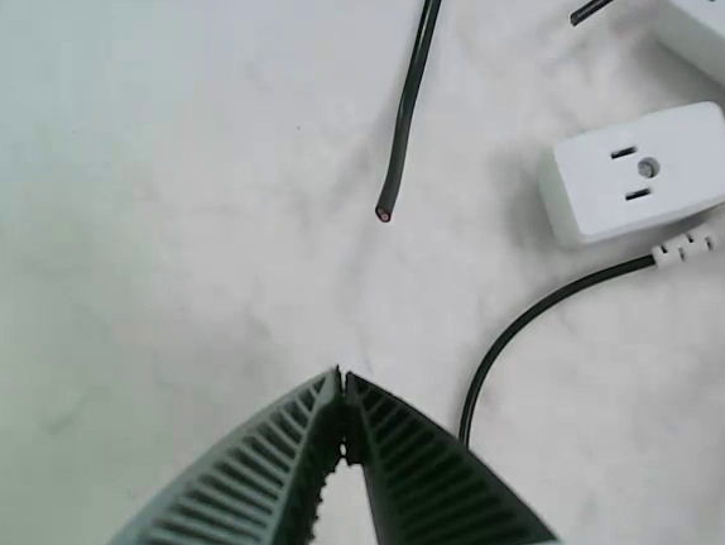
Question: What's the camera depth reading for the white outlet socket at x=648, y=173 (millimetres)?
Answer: 153 mm or so.

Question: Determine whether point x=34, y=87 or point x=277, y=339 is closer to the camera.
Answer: It looks like point x=277, y=339 is nearer.

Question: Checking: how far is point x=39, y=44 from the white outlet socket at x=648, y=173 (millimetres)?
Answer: The distance is about 212 mm.

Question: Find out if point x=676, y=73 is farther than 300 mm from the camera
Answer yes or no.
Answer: no

